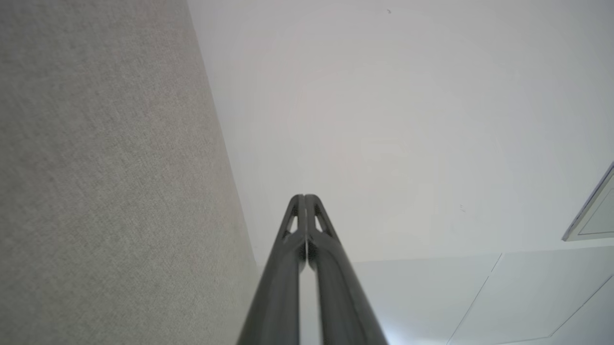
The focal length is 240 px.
depth to pixel x=111, y=156 (metres): 0.172
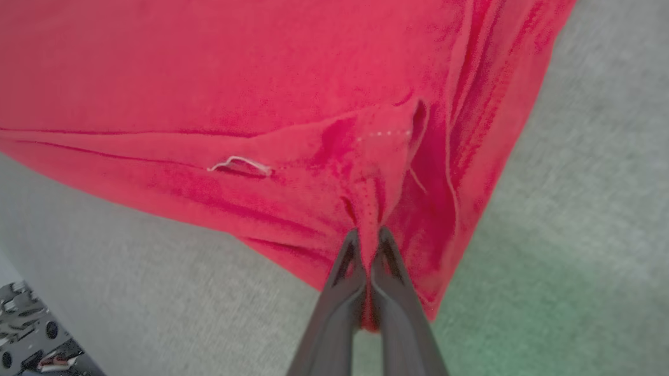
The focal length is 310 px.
depth to pixel x=58, y=210 (metres): 0.185
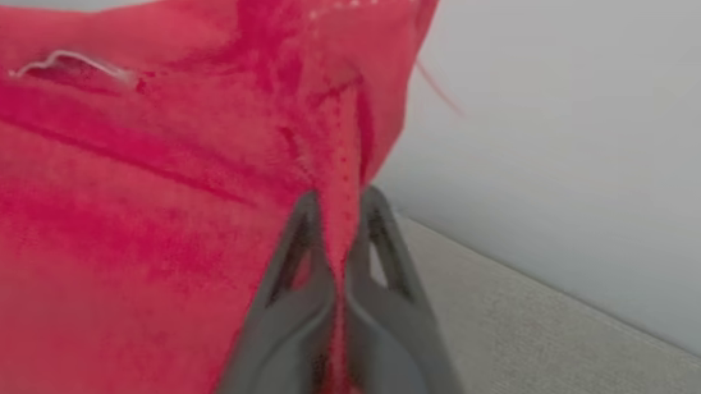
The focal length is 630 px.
depth to pixel x=664, y=251 (metres): 0.512
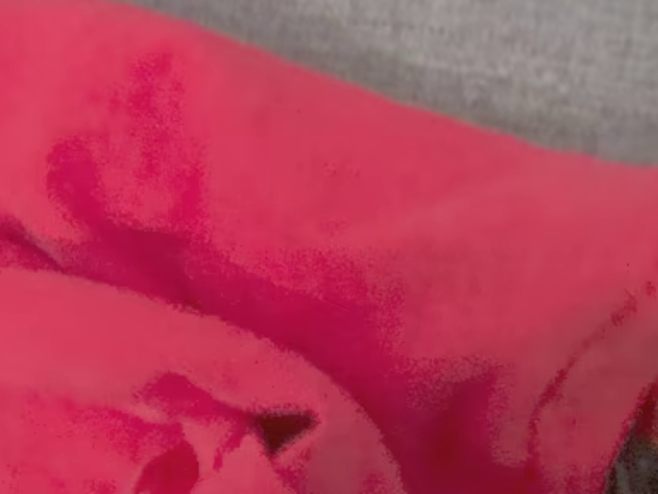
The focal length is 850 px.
depth to pixel x=480, y=376 (metres): 0.092
